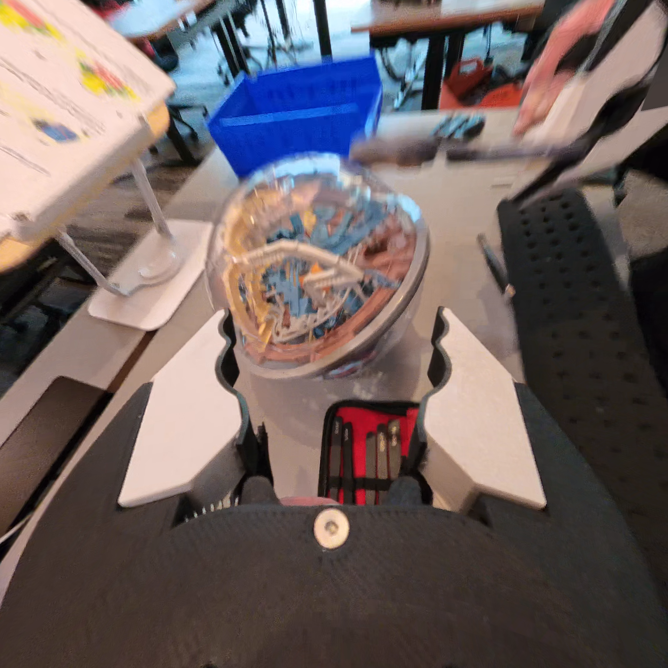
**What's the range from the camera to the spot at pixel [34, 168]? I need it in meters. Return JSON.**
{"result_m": 0.301}

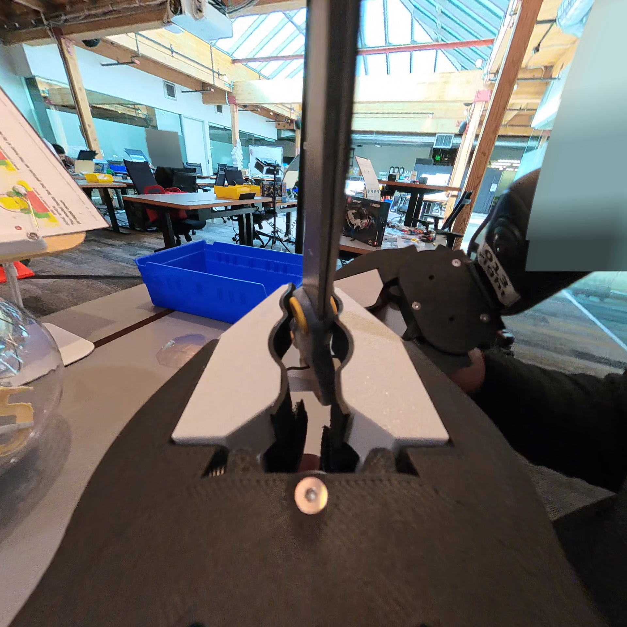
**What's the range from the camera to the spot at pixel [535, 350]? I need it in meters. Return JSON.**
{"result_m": 1.975}

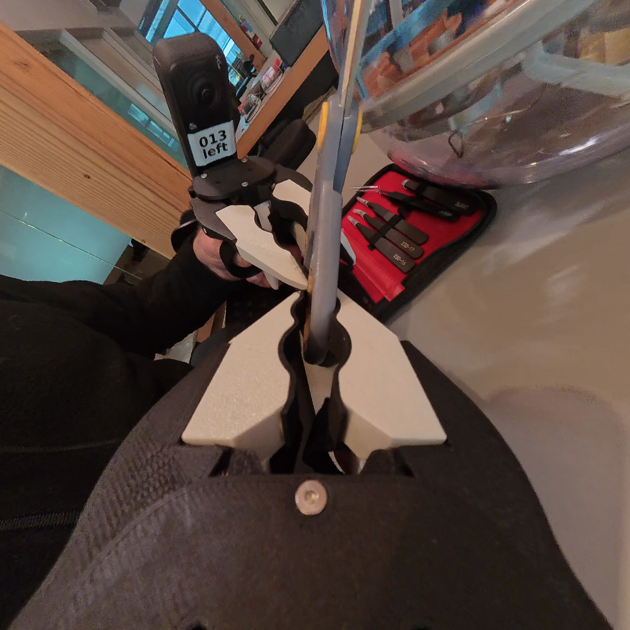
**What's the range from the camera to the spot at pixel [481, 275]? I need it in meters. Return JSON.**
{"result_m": 0.175}

